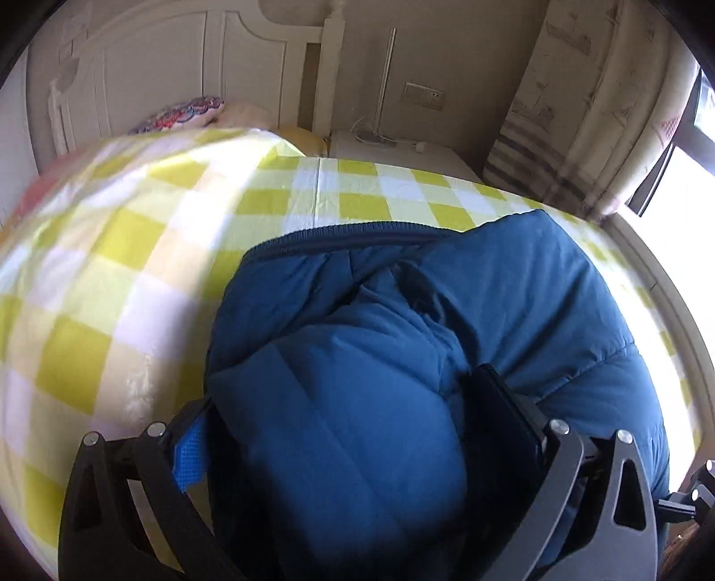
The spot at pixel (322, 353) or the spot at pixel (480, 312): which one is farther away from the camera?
The spot at pixel (480, 312).
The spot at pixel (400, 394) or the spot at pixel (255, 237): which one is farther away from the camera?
The spot at pixel (255, 237).
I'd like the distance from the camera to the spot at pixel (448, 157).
91.8 centimetres.
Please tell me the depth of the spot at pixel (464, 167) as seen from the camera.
89.6 centimetres.
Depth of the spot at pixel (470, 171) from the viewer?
88.3 centimetres.
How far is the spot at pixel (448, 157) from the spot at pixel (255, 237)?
93.5 centimetres.
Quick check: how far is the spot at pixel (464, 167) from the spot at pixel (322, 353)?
103.6 centimetres.
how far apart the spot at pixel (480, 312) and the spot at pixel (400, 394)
5.7 centimetres.
